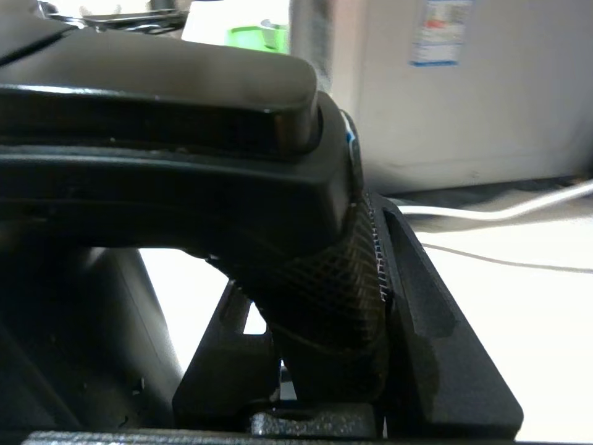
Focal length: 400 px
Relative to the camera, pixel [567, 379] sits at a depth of 34 centimetres.
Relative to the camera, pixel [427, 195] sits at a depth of 49 centimetres.
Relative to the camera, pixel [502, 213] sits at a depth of 49 centimetres.
